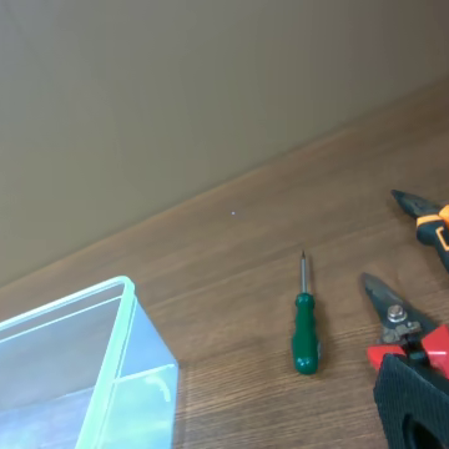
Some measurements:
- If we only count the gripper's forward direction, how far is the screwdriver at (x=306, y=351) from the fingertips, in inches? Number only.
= 5.8
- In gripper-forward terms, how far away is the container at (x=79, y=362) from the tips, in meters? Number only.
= 0.215
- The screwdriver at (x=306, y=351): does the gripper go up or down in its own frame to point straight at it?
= down
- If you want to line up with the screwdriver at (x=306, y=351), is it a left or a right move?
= right
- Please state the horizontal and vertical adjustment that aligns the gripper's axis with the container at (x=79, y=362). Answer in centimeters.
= 9.7 to the left, 20.2 down
